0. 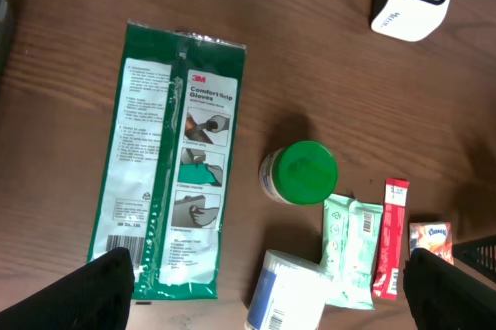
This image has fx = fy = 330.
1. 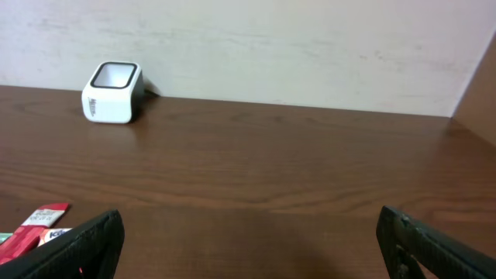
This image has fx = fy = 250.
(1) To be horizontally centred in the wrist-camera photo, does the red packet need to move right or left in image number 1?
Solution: right
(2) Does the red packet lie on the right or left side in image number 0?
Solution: right
